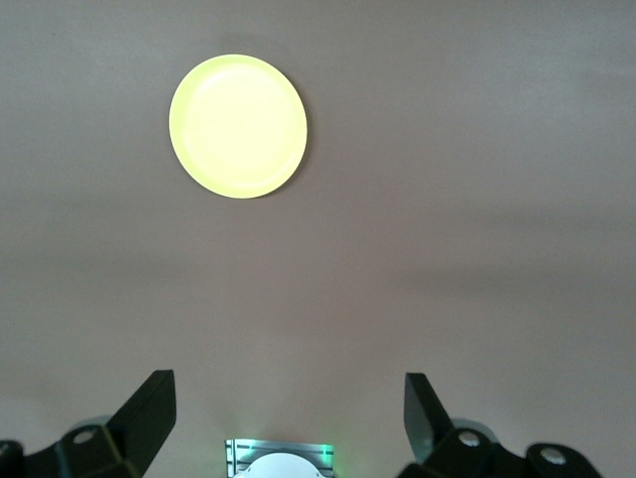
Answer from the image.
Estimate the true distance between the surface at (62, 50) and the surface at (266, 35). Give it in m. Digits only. 0.274
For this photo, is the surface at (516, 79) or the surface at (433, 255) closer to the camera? surface at (516, 79)
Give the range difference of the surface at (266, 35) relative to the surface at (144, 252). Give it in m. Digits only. -0.099
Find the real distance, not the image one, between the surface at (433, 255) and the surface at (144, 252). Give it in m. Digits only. 0.439
